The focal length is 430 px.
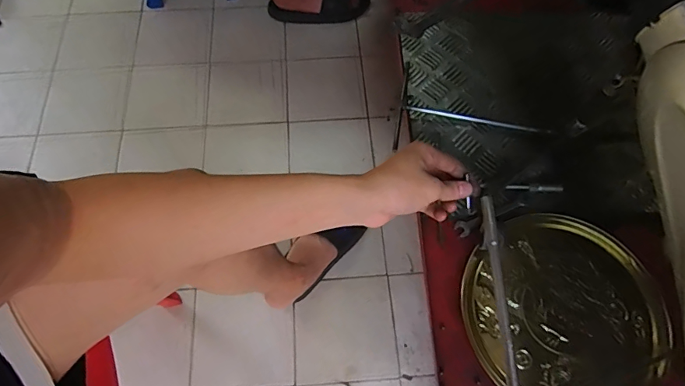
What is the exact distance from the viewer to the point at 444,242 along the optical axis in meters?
0.610

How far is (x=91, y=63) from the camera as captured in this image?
113.2cm

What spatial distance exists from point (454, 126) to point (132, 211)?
1.643 ft

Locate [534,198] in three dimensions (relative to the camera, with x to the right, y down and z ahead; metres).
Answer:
(0.280, 0.007, 0.633)

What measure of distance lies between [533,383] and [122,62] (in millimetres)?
1159

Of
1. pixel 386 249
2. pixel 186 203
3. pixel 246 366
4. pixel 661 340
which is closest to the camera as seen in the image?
pixel 186 203

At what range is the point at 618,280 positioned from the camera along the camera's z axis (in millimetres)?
591

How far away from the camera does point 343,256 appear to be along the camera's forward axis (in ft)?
3.008

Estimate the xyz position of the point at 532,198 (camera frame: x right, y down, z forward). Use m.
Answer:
(0.276, 0.007, 0.632)

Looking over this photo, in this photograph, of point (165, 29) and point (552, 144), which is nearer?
point (552, 144)

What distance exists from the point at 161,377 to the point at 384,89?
32.21 inches

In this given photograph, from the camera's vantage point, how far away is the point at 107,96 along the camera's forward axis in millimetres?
1088

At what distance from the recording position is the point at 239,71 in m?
1.137

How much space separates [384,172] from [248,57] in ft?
2.893

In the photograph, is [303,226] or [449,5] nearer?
[303,226]

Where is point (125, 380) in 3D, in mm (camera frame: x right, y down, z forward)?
(-396, 344, 794)

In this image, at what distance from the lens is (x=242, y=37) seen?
1.186m

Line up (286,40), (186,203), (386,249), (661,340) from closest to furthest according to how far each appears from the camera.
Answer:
1. (186,203)
2. (661,340)
3. (386,249)
4. (286,40)

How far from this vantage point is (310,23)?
1199 mm

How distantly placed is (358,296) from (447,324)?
33.9cm

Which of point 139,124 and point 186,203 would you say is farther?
point 139,124

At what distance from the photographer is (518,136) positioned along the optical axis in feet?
2.255

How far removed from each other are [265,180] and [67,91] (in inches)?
38.78
